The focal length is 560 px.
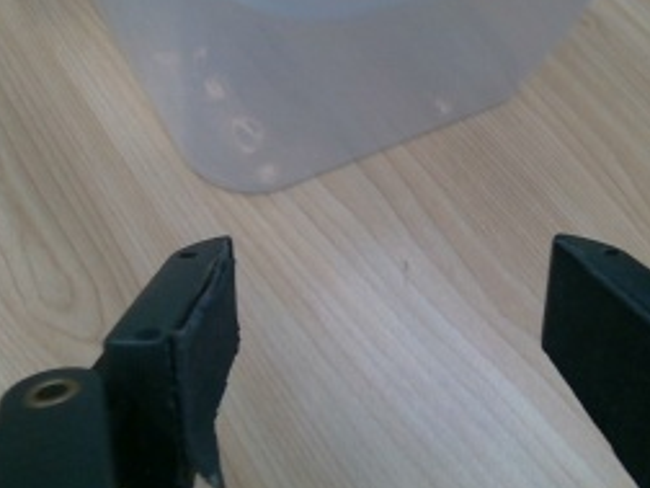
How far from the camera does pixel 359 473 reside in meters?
0.176

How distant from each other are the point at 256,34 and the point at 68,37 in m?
0.118

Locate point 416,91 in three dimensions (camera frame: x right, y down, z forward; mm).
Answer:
(34, -57, 206)

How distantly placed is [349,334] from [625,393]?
4.88 inches

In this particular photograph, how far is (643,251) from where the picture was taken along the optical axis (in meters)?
0.244

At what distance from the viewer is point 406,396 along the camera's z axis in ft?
0.625

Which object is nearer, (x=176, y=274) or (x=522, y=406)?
(x=176, y=274)

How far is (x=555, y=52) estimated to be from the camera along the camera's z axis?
0.290 meters

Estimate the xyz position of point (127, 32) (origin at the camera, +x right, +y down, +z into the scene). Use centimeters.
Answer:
(-7.1, -7.7, 20.4)

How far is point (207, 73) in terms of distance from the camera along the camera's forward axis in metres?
0.158

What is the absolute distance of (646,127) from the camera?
28.2cm

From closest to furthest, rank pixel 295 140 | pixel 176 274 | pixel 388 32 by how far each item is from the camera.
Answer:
pixel 176 274
pixel 388 32
pixel 295 140

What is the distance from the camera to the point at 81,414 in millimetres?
63

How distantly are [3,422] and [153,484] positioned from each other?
0.021 m

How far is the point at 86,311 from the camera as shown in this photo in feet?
0.584

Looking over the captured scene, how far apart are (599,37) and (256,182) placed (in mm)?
227

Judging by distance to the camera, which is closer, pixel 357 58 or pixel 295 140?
pixel 357 58

